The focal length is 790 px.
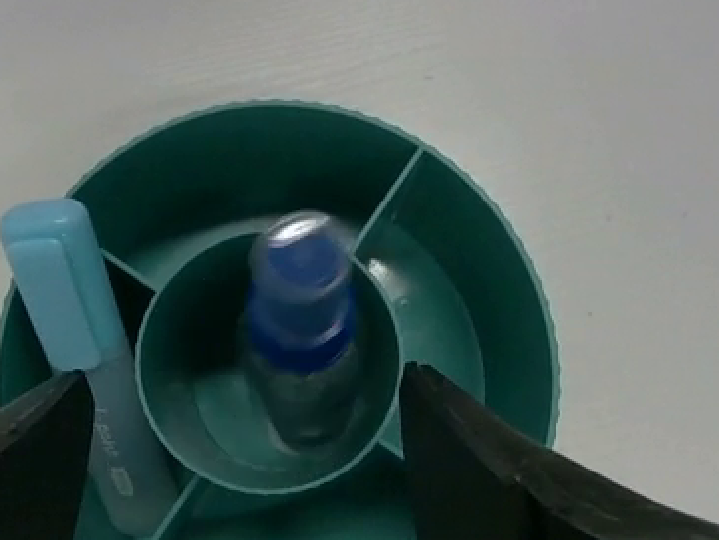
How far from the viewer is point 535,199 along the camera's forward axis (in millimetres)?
318

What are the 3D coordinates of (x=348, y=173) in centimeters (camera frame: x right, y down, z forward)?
(-0.4, -2.9, 23.7)

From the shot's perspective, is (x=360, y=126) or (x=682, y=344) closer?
(x=360, y=126)

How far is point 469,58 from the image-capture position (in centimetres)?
32.9

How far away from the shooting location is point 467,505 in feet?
0.343

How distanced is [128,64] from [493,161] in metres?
0.154

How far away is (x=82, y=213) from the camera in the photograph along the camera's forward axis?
0.190 meters

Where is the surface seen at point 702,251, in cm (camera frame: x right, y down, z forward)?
(13.2, -0.7, 31.9)

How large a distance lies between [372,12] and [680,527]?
0.285 m

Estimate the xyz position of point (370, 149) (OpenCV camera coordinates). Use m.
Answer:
(0.003, -0.034, 0.227)

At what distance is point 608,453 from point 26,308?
0.697 ft

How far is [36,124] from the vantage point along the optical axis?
1.011ft

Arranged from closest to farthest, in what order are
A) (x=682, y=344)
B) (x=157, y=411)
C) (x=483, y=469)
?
(x=483, y=469), (x=157, y=411), (x=682, y=344)

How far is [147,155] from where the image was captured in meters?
0.215

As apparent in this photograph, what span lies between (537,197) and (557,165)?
1.6 cm

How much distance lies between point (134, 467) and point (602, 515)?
0.532 ft

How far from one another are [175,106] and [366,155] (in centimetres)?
12.0

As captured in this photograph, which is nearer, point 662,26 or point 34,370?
point 34,370

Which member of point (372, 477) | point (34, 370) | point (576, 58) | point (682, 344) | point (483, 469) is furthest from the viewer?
point (576, 58)

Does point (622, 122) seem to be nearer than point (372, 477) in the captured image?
No

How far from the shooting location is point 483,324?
238 mm

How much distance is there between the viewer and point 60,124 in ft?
1.014

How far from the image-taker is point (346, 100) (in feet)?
1.053
